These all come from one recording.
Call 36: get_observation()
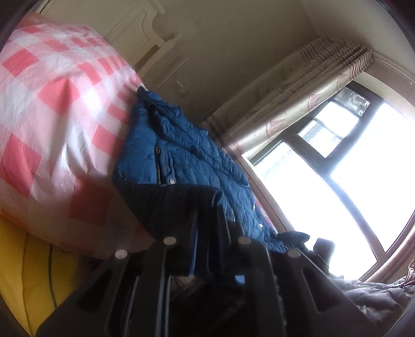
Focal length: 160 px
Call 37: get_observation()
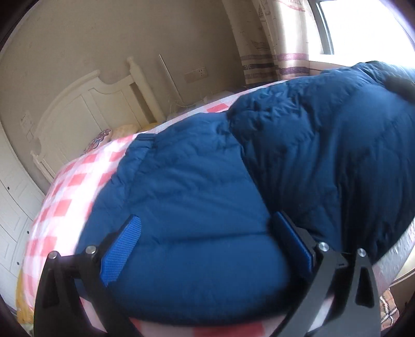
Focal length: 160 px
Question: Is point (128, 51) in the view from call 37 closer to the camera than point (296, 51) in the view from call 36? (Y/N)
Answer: Y

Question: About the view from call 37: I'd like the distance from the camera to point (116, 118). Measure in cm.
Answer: approximately 105.1 centimeters

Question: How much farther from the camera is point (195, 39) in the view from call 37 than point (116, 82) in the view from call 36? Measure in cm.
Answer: 54.5 centimeters

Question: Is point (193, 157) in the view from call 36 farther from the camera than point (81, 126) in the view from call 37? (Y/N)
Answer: N

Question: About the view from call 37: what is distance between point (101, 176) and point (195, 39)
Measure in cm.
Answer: approximately 110.2 centimeters

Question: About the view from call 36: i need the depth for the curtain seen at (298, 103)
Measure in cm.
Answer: approximately 85.9 centimeters

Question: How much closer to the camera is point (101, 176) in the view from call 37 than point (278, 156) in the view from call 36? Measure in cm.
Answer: 98.4 centimeters

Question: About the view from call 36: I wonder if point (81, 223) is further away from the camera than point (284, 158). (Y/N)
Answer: N

